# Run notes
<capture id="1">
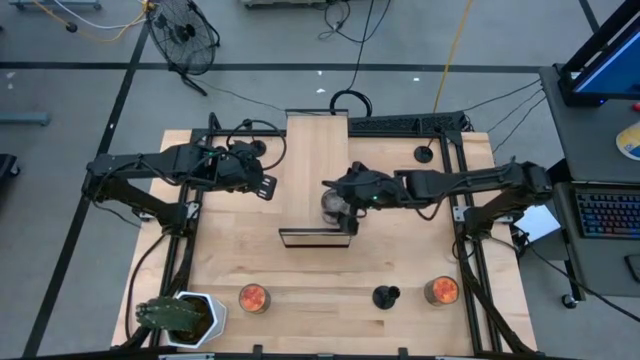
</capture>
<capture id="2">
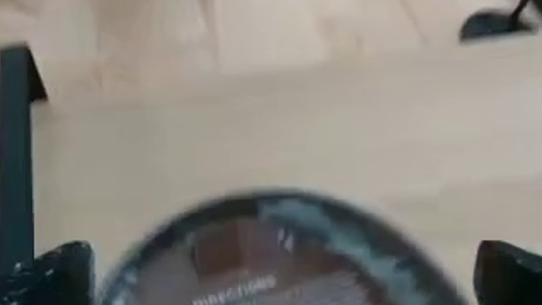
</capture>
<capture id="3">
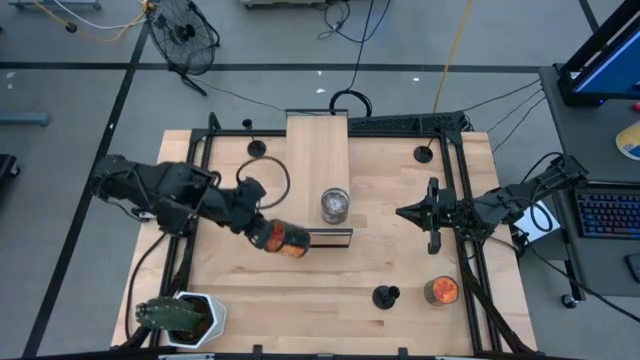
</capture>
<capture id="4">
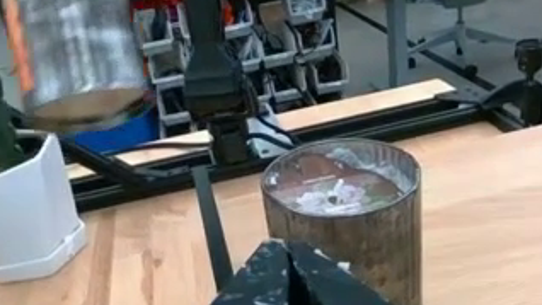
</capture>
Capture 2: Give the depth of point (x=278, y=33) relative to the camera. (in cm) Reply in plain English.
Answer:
48.3 centimetres, roughly.
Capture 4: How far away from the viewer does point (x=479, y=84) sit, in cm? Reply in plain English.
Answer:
Point (x=479, y=84) sits about 303.7 centimetres away.
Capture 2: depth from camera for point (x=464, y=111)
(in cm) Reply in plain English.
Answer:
Estimated at 25.5 centimetres.
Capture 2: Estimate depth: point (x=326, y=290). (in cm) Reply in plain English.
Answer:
It's about 12.3 centimetres away.
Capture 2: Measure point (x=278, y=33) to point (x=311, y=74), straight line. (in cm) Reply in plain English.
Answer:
~23.3 centimetres
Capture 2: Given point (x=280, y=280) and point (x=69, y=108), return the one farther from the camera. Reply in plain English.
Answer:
point (x=69, y=108)
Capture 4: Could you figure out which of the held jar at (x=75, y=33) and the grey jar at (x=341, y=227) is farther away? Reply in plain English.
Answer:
That's the held jar.
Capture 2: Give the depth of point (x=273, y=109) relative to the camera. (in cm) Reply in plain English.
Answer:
That's 24.6 centimetres.
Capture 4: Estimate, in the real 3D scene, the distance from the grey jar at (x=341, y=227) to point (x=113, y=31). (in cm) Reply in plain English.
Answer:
Around 16.7 centimetres, point to point.
